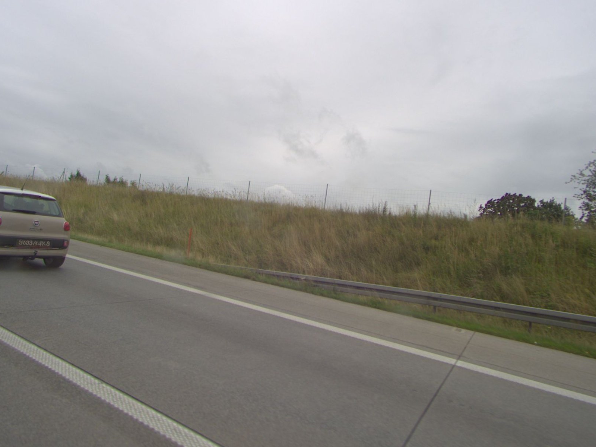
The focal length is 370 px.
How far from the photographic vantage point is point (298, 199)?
66.0 ft

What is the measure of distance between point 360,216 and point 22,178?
115ft

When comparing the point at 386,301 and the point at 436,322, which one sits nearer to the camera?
the point at 436,322

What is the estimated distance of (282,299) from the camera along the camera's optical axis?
8.40m

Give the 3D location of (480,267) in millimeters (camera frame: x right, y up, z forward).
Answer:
(6336, -1477, 12701)

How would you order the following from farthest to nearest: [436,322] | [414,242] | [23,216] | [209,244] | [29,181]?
[29,181] → [209,244] → [414,242] → [436,322] → [23,216]

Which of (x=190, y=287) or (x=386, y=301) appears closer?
(x=190, y=287)

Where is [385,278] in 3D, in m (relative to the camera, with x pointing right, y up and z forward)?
(3.15, -1.92, 13.18)

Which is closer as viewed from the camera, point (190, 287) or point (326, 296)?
point (190, 287)

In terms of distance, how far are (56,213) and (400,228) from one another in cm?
1264

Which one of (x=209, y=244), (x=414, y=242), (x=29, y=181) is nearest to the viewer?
(x=414, y=242)

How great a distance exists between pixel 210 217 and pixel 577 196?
3392 cm

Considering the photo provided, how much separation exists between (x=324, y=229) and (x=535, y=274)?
852 centimetres

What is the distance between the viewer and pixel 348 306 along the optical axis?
853cm

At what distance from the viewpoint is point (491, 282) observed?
12.0 m

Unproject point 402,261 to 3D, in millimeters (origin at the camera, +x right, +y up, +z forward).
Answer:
(4076, -1435, 14249)

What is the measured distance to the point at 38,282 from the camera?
6.74m

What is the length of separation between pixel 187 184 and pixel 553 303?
69.3ft

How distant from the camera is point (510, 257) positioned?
1261 cm

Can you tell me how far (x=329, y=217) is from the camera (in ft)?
59.3

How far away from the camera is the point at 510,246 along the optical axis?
13381mm

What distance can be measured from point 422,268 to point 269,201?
10206 millimetres

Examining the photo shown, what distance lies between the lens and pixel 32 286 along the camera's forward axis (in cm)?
630
